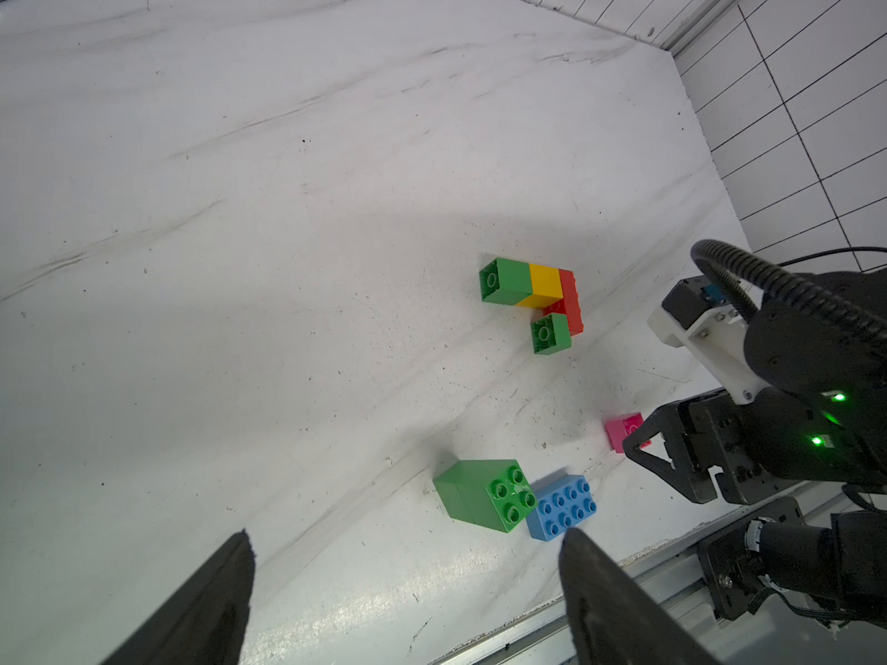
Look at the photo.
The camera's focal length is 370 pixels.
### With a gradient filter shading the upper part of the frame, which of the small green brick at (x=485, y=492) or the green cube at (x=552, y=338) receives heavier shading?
the green cube

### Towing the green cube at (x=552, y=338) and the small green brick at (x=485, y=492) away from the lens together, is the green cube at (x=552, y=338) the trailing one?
no

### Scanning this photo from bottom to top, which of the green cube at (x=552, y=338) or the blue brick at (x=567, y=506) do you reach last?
the green cube

